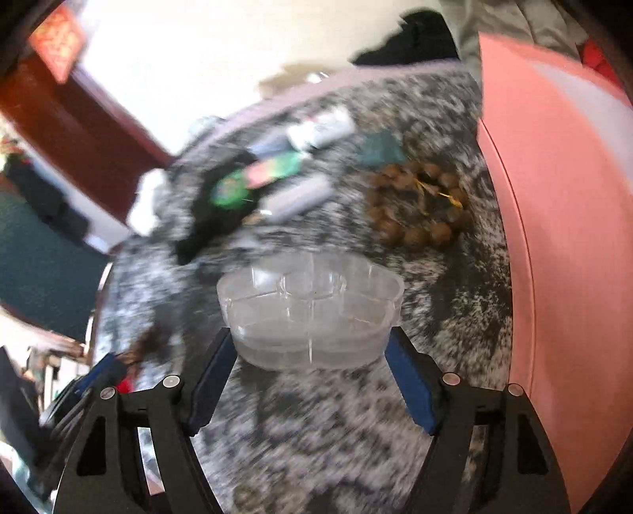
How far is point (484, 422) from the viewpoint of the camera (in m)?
0.06

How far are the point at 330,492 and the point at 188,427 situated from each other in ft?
0.59

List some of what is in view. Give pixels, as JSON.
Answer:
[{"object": "clear flower-shaped compartment box", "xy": [311, 312]}, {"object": "pink box", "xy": [561, 237]}]

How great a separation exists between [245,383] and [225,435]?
0.06m

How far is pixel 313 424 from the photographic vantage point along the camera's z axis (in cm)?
20.6

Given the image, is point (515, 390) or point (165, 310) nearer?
point (515, 390)

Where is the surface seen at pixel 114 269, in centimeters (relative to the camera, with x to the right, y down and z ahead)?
(-40.3, -1.1, 46.1)

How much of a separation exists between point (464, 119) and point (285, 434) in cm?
39.9

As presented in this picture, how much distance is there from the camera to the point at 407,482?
159mm

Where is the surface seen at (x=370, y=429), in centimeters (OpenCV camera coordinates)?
(3.7, 11.4, 18.9)

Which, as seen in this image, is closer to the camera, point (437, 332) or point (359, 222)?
point (437, 332)

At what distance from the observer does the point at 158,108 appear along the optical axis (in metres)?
0.72

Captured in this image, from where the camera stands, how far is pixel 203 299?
0.32 metres

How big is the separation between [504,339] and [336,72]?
1.833ft

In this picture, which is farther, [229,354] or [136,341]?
[136,341]

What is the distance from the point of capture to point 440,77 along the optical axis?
350 mm

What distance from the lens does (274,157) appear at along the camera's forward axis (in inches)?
14.87

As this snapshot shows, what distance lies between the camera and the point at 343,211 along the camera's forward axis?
0.963 feet
